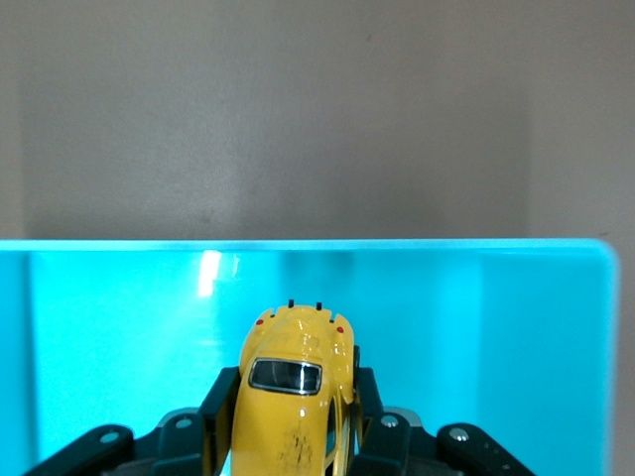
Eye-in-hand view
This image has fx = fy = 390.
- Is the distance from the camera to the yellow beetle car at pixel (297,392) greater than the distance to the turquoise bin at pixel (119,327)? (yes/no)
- No.
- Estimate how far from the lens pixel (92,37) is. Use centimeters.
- ~23.2 centimeters.
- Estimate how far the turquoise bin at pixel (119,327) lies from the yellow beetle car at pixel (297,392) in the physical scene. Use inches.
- ~6.4 inches.
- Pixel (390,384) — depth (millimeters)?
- ~262 millimeters.
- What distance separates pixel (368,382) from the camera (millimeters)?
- ~145 millimeters.
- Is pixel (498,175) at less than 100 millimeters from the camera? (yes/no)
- No.
